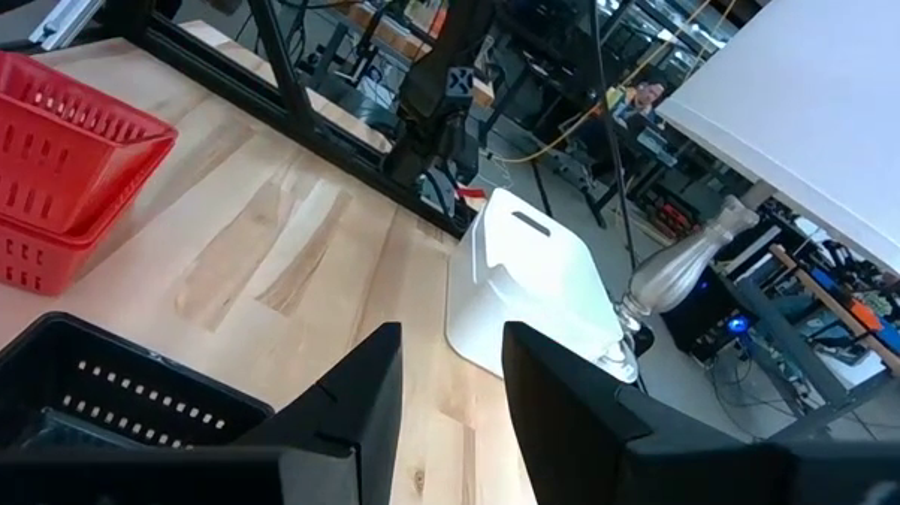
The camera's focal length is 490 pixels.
**Question:** I need to line up with the red basket at (44, 139). How far sideways? Tell me briefly.
**Answer:** Approximately 18.6 cm left.

**Question:** Give me the fingertip distance to the black basket at (74, 387). Answer in a sentence.
**Answer:** The gap is 20.9 cm.

**Question:** What forward distance along the gripper's pointing direction separates the fingertips from the red basket at (44, 139)? Tell me briefly.
**Answer:** Something like 13.8 cm.

